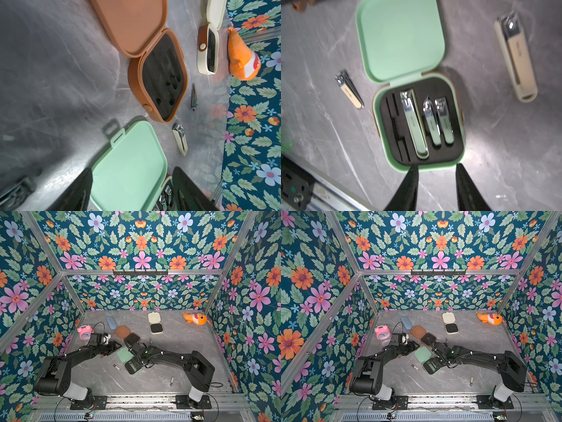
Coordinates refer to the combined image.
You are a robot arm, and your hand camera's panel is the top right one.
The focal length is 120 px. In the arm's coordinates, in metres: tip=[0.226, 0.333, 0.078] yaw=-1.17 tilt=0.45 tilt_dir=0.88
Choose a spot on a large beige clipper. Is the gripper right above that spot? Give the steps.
Large beige clipper: pixel (515, 54)
Where the gripper would land: (440, 144)
Gap right in the picture ≈ 0.076 m
Gap up in the picture ≈ 0.096 m
Picture right, in the arm's axes = (cos(yaw), sin(yaw)) = (cos(-1.17), sin(-1.17)) = (0.390, -0.921)
Picture up, in the arm's axes = (-sin(yaw), cos(yaw)) = (0.921, 0.390)
Move = gap right × picture right + gap up × picture up = 0.076 × (0.390, -0.921) + 0.096 × (0.921, 0.390) = (0.118, -0.033) m
New position = tip + move = (0.226, 0.333) + (0.118, -0.033) = (0.344, 0.300) m
Distance to move = √(0.118² + (-0.033)²) = 0.123 m
Lined up (within 0.02 m)? 0.123 ≥ 0.02, so no
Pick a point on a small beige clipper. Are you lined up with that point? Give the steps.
Small beige clipper: pixel (349, 89)
Where the gripper would land: (440, 144)
Gap right in the picture ≈ -0.134 m
Gap up in the picture ≈ 0.065 m
Picture right, in the arm's axes = (cos(yaw), sin(yaw)) = (cos(-1.17), sin(-1.17)) = (0.390, -0.921)
Picture up, in the arm's axes = (-sin(yaw), cos(yaw)) = (0.921, 0.390)
Move = gap right × picture right + gap up × picture up = -0.134 × (0.390, -0.921) + 0.065 × (0.921, 0.390) = (0.008, 0.149) m
New position = tip + move = (0.226, 0.333) + (0.008, 0.149) = (0.234, 0.482) m
Distance to move = √(0.008² + 0.149²) = 0.149 m
Lined up (within 0.02 m)? 0.149 ≥ 0.02, so no
